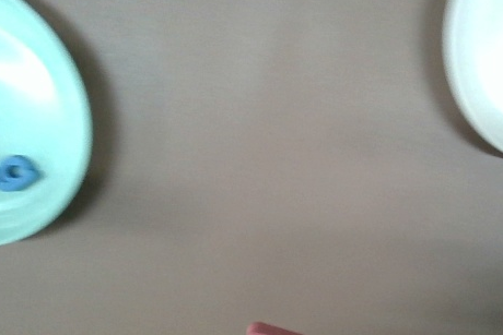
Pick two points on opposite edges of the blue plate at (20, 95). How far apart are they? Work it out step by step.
Physical size ≈ 16.8 cm
Edge pixels: (22, 1), (22, 238)
Apparent size = 238 − 1 = 237 px
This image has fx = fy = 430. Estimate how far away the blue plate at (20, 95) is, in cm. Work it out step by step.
Distance from the camera = focal length × physical size ÷ apparent size = 430 × 16.8 ÷ 237 = 30.5 cm
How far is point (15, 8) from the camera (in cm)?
28.9
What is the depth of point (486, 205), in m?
0.36
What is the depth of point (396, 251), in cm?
36.8
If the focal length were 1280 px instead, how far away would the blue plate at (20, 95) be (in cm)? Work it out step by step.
Distance from the camera = focal length × physical size ÷ apparent size = 1280 × 16.8 ÷ 237 = 90.7 cm
